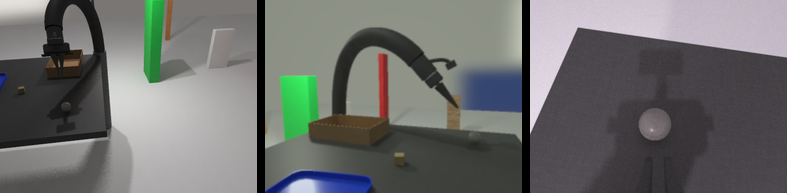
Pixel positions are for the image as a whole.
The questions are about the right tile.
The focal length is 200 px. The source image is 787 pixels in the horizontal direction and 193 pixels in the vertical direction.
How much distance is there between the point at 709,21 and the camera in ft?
4.088

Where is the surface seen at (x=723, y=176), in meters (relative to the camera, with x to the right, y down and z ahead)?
(0.079, 0.097, 0.241)

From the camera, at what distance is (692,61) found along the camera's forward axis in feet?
1.030

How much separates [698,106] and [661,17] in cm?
109.6

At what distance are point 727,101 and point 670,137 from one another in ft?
0.325

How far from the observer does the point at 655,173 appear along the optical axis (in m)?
0.239

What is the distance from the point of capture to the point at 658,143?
0.255 metres

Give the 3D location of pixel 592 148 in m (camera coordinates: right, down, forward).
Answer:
(-0.082, 0.066, 0.249)

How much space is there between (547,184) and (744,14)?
55.63 inches

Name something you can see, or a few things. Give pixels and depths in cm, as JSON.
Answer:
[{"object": "ball", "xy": [654, 124], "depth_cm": 22.6}]

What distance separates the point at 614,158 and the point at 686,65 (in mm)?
172

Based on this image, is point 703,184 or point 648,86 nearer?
point 703,184

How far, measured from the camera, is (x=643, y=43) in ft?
1.071

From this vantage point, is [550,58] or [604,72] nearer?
[604,72]

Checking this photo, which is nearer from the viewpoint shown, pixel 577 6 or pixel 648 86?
pixel 648 86

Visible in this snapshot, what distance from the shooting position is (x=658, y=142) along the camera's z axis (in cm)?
25.6

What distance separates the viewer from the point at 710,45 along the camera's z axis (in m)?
1.162

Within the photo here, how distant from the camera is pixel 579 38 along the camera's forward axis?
1.070 feet
